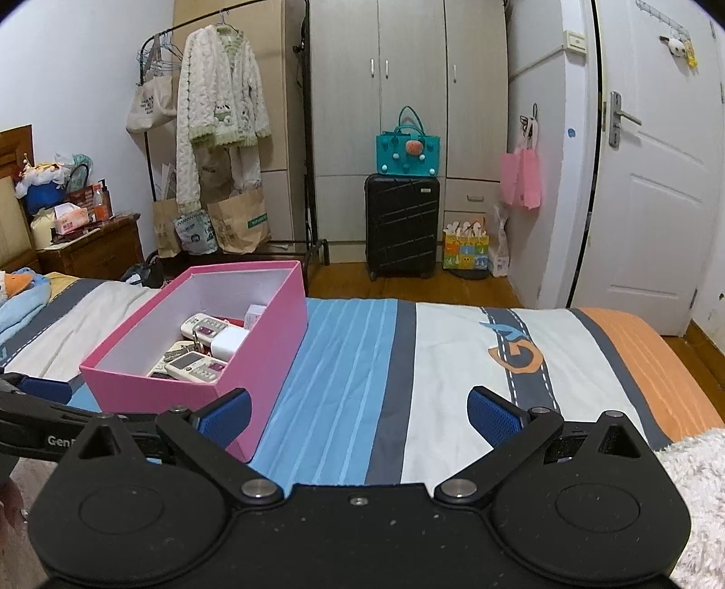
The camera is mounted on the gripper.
Question: Depth estimate for the spot at 515,356, please. (in centimeters)
Answer: 42.9 cm

Question: Depth estimate for the spot at 544,388, please. (in centimeters)
Answer: 36.9 cm

Question: Depth estimate for the spot at 422,97, please. (in centimeters)
Answer: 141.8 cm

Question: Depth estimate for the spot at 269,557, please. (in centimeters)
Answer: 4.0 cm

Question: Depth estimate for the spot at 461,181, please. (in centimeters)
Answer: 163.5 cm

Question: Depth estimate for the spot at 406,407, please. (in centimeters)
Answer: 35.0 cm

Question: What's the z-distance of the spot at 399,89 from the camera? (in centimeters)
Answer: 140.1 cm

